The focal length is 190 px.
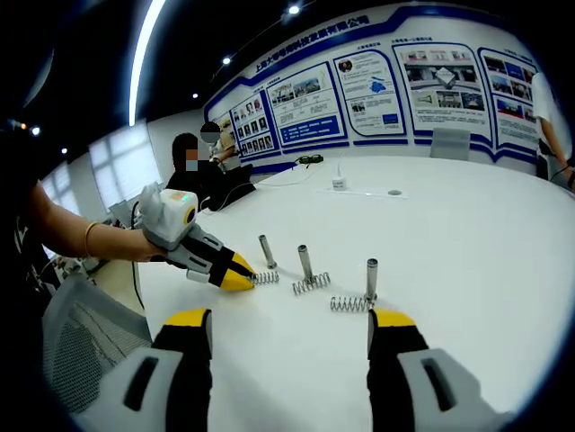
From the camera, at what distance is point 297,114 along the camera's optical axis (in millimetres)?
2392

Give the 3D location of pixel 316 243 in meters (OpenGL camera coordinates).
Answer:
(0.047, -0.037, -0.338)

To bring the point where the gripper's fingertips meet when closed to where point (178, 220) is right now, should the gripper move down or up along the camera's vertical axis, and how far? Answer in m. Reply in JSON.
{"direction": "up", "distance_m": 0.064}

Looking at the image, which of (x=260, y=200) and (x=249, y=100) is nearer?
(x=260, y=200)

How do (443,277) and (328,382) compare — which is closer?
(328,382)

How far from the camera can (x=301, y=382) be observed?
0.419 feet

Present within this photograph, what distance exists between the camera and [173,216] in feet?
0.640

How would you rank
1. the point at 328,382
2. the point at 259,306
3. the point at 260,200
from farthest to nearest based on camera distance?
1. the point at 260,200
2. the point at 259,306
3. the point at 328,382

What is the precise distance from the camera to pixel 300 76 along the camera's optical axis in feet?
6.603

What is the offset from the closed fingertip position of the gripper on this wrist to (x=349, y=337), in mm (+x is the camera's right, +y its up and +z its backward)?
(56, -56, -37)

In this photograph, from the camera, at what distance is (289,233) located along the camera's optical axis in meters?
0.397

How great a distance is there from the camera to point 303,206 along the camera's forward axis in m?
0.518

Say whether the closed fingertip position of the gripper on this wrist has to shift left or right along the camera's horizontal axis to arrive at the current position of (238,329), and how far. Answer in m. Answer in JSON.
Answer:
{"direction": "left", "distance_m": 0.068}

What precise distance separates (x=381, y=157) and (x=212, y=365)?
1.076 meters

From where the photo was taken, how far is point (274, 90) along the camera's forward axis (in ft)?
7.816

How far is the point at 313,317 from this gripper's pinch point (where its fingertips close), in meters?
0.091

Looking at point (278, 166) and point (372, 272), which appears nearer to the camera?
point (372, 272)

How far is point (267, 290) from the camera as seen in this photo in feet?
0.847

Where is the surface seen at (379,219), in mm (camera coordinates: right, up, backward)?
(182, 7, -357)

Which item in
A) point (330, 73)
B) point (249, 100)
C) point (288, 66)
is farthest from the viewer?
point (249, 100)

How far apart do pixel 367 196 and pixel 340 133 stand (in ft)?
6.688

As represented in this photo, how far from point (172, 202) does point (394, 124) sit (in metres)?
2.209

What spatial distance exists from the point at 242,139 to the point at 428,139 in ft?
10.625

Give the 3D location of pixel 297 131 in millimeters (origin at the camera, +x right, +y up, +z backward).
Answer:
(106, 1340, -2564)

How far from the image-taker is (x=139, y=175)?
318.7 cm

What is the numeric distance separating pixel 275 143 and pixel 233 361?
125.11 inches

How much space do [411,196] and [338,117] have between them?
2.078m
